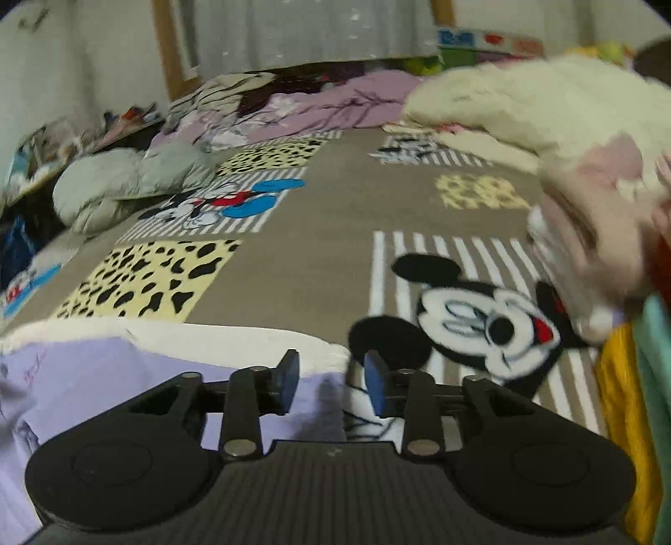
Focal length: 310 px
**How far away from the viewer does the rug seen at [318, 235] sit? Give it in cm.**
From where the picture was taken, the rug seen at [318, 235] is about 39.2 cm away.

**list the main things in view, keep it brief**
black gripper, cartoon-print cover, piles of clothes, puffy pale green item, cream bedding, curtain

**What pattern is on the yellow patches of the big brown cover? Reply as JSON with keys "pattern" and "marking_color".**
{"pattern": "animal-print spots", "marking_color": "black"}

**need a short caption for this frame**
Gripper over a cartoon-print bed strewn with clothes

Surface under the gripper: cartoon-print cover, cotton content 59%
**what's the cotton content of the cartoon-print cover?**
59%

